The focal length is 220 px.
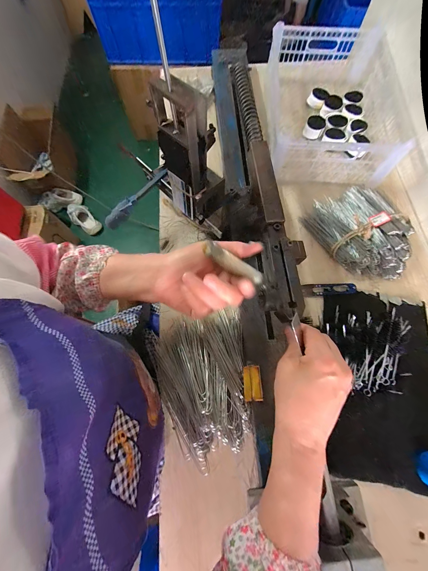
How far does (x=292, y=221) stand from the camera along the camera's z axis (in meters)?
0.492

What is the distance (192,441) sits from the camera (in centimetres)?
34.9

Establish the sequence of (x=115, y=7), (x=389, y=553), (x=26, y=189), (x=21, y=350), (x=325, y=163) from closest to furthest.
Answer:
(x=21, y=350) → (x=389, y=553) → (x=325, y=163) → (x=115, y=7) → (x=26, y=189)

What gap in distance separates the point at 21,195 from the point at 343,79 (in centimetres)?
148.8

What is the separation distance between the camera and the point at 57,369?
0.175 meters

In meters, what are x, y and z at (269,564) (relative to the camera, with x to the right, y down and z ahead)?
(0.043, 0.217, 0.170)

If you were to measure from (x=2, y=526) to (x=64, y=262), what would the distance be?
0.242 m

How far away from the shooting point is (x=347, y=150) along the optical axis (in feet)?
1.451

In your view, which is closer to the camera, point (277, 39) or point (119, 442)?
point (119, 442)

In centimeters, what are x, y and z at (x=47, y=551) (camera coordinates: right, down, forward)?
(-9.6, 15.4, 12.6)

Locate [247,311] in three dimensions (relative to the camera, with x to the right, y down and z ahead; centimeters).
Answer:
(6.2, 4.9, 40.6)

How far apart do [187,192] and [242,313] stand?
234 millimetres

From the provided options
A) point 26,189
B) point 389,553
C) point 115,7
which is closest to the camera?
point 389,553

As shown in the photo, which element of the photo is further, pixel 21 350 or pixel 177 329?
pixel 177 329

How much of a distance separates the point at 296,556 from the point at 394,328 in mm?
320

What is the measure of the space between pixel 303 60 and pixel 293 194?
0.402m

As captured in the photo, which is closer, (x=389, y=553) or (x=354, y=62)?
(x=389, y=553)

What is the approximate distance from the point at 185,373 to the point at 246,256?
0.776 ft

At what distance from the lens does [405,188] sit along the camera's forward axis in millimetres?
516

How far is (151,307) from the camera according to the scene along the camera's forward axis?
22.24 inches

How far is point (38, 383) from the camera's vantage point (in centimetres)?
15.9

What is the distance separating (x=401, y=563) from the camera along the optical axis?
31.6 centimetres

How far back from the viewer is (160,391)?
1.262ft
